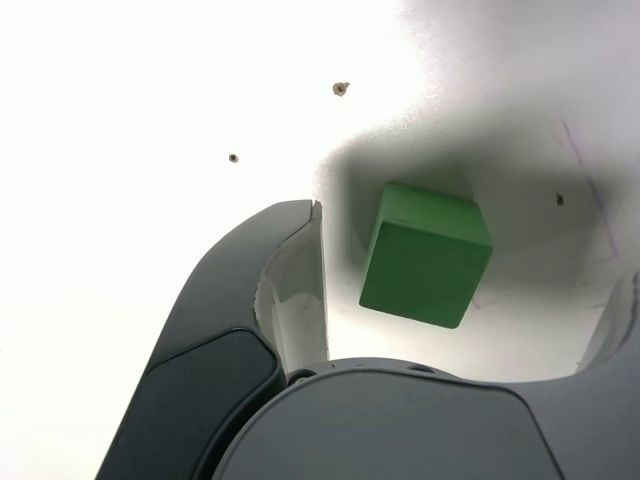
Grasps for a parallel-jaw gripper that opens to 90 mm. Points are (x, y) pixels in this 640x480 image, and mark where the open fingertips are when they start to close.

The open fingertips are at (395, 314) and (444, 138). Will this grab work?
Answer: Yes

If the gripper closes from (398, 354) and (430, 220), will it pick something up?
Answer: No

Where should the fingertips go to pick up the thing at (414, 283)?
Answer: [[329, 266], [516, 181]]

